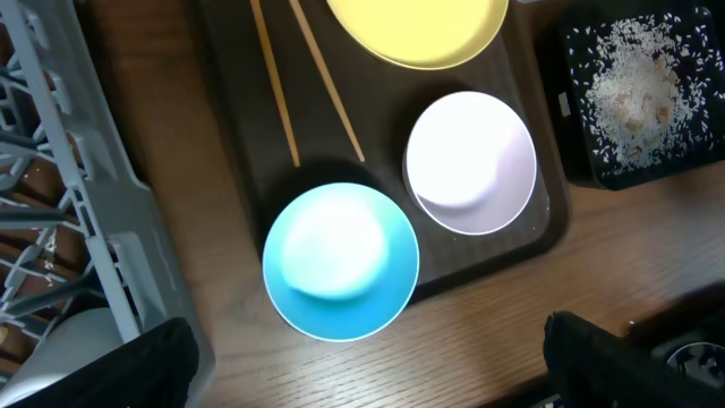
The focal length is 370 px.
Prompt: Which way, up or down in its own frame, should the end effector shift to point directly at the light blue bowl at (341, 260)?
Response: down

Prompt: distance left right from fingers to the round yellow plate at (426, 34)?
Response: right 58 millimetres

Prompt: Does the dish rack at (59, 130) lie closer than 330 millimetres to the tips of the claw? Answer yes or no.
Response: yes

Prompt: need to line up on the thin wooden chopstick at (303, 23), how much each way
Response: left 55 millimetres, then up 74 millimetres

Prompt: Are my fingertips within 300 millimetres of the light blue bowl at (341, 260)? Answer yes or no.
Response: yes

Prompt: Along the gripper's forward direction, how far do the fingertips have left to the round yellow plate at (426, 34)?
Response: 313 millimetres

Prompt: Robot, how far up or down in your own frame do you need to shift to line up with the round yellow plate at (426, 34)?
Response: up 64 millimetres

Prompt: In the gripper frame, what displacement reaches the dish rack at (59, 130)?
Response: left 160 millimetres, then up 23 millimetres, then forward 117 millimetres

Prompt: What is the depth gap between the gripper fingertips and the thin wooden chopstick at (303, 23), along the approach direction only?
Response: 290 millimetres

